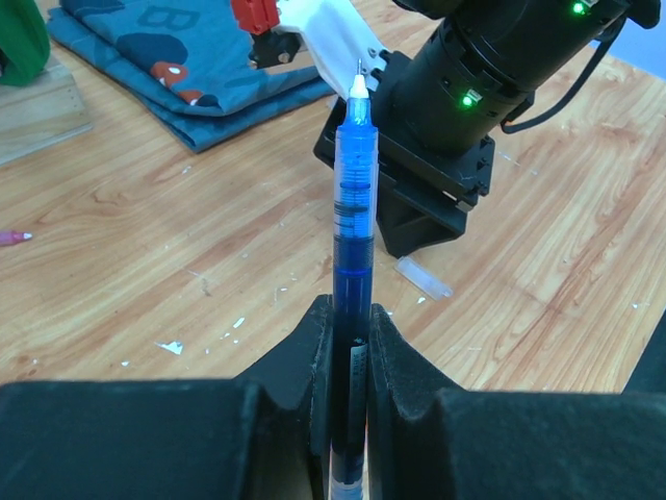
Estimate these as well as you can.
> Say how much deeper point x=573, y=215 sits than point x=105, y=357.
4.1 inches
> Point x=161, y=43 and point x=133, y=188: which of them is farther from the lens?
Point x=161, y=43
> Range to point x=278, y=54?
9.4 inches
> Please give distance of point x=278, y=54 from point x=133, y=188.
7.2 inches
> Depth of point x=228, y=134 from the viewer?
15.3 inches
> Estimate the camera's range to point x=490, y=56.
7.6 inches
